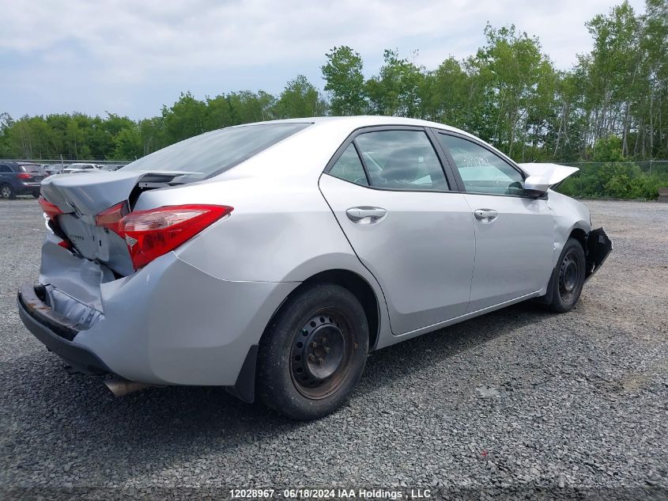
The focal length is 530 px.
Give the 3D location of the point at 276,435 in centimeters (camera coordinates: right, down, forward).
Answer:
(-29, 92, 261)

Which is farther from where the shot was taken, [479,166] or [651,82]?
[651,82]

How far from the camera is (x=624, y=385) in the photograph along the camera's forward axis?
3248 millimetres

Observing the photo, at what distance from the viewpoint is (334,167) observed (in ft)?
9.51

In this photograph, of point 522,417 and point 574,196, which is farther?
point 574,196

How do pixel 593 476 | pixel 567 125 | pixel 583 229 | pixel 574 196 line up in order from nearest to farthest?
pixel 593 476
pixel 583 229
pixel 574 196
pixel 567 125

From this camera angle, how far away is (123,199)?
2.34 metres

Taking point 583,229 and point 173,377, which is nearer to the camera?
point 173,377

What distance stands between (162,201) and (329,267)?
0.85 metres

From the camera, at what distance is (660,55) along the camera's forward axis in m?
40.5

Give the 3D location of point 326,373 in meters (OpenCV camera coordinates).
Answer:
(-0.04, 0.64, 2.78)

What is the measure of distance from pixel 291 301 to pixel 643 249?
26.4ft

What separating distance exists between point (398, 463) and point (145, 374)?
1183 mm

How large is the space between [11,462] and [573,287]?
14.5 feet

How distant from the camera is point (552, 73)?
4625cm

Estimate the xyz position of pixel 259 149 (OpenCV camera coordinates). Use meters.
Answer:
(-0.40, -0.54, 2.83)

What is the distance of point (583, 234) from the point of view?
15.9ft

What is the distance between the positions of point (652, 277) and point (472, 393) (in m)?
4.52

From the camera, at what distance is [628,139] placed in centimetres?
5181

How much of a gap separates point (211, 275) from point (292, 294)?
0.45 m

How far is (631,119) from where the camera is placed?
164 ft

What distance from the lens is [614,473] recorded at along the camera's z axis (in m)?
2.31

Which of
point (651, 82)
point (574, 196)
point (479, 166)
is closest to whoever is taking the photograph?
point (479, 166)
